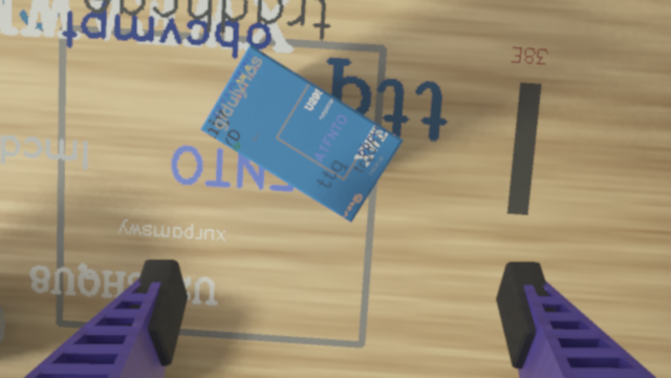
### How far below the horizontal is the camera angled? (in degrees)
83°

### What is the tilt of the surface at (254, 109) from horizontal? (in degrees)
0°

